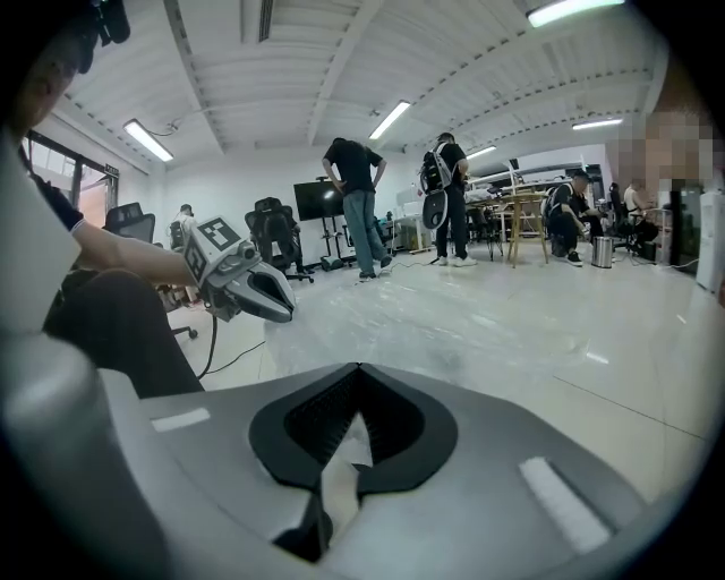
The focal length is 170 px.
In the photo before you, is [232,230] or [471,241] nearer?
[232,230]

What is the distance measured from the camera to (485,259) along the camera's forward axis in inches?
75.06

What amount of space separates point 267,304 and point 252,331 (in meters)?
1.009

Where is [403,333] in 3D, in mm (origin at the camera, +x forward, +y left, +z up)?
(752, -194, -225)

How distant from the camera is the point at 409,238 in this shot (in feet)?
12.840

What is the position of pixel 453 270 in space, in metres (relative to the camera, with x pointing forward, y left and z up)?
(1.697, -0.986, 0.152)

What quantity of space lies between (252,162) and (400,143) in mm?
3607

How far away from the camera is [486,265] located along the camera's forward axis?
5.362 feet

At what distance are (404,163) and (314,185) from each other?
8.856 ft

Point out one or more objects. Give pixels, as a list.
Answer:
- film [337, 482]

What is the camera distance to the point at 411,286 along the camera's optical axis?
55.52 inches

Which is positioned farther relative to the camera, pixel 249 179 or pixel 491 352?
pixel 249 179

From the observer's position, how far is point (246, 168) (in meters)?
2.641

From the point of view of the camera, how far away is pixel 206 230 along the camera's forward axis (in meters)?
0.189

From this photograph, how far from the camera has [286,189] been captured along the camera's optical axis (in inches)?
120.46

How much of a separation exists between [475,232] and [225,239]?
504.9 centimetres

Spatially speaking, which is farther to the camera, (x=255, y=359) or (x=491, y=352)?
(x=255, y=359)

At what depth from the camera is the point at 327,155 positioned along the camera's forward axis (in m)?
1.563
